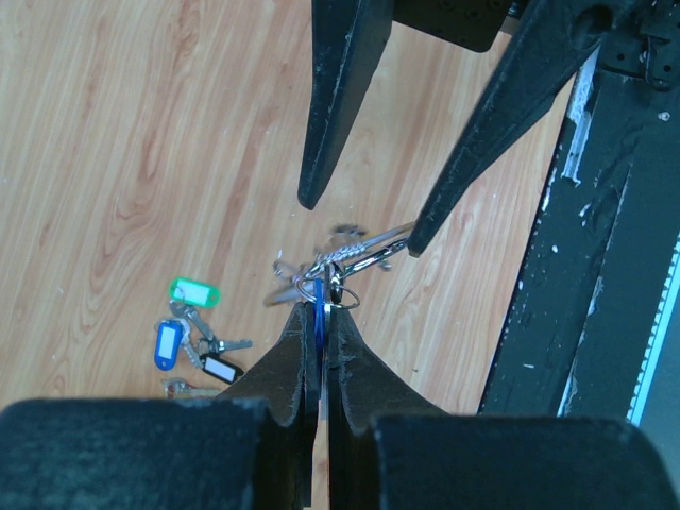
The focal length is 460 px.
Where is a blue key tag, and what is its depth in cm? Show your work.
Pixel: (173, 329)
Endpoints: (169, 368), (174, 319)
Apparent size = √((174 − 169)² + (368 − 319)²) = 49 px
Physical size ≈ 4.7 cm
Distance from the camera = focal length × physical size / apparent size = 460 × 4.7 / 49 = 44.1 cm
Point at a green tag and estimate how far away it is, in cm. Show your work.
Pixel: (194, 292)
Endpoints: (170, 287), (219, 299)
Apparent size = √((219 − 170)² + (299 − 287)²) = 50 px
Physical size ≈ 4.8 cm
Distance from the camera = focal length × physical size / apparent size = 460 × 4.8 / 50 = 44.2 cm
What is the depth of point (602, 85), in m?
0.41
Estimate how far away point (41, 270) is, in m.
0.45
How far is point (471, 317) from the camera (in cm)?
41.0
